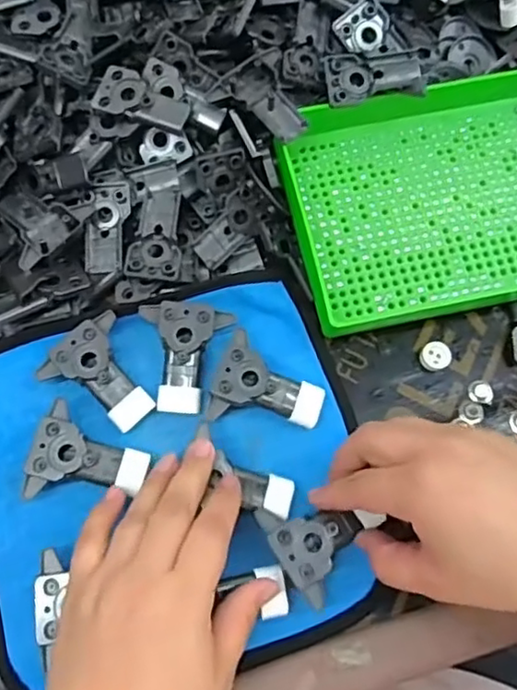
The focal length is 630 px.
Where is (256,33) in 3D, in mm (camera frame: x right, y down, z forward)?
(-1, -206, 405)

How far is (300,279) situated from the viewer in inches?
15.69

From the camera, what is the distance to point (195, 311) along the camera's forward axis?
0.377 m

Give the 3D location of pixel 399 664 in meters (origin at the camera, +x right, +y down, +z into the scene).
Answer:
(0.073, 0.167, 0.344)

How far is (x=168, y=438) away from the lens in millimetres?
371

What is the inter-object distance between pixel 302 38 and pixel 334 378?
0.743ft

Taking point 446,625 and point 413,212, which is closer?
point 446,625

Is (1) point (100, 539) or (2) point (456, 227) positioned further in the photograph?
(2) point (456, 227)

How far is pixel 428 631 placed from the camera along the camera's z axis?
0.349 meters

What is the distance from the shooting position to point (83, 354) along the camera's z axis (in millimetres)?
367

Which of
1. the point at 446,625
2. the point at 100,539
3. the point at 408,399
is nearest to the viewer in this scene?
the point at 100,539

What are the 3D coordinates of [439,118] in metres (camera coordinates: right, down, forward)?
(0.125, -0.158, 0.436)

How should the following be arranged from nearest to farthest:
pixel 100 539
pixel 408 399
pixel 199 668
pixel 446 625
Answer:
pixel 199 668 < pixel 100 539 < pixel 446 625 < pixel 408 399

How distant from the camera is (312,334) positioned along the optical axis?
1.313 feet

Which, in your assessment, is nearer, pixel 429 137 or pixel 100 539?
pixel 100 539

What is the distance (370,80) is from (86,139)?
0.187m

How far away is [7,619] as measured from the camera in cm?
34.2

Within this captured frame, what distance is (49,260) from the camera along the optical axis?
0.381 meters

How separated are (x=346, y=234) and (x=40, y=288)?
19.8 cm

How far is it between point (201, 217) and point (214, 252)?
0.105 ft

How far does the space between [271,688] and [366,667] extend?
5.1cm

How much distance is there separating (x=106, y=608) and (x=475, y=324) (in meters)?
0.278

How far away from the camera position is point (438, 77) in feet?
1.419
